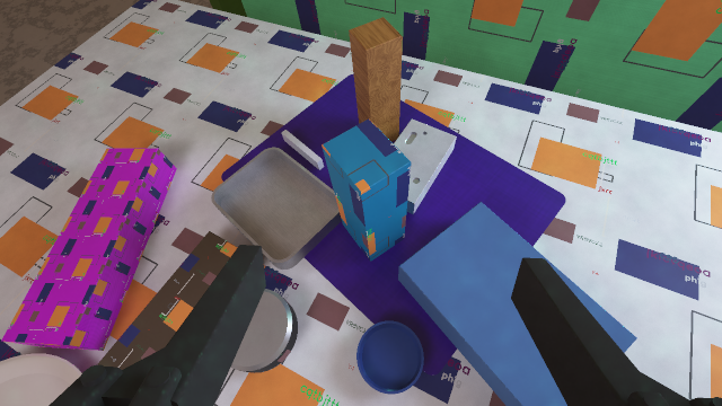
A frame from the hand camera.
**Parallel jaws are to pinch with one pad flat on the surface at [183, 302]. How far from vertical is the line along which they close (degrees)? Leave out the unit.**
0

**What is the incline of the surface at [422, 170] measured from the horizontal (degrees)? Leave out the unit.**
0

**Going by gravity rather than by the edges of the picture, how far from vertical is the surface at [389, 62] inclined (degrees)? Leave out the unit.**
0

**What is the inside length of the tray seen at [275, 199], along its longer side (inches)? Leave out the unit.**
6

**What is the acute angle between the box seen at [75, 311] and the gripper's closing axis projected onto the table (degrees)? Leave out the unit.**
89

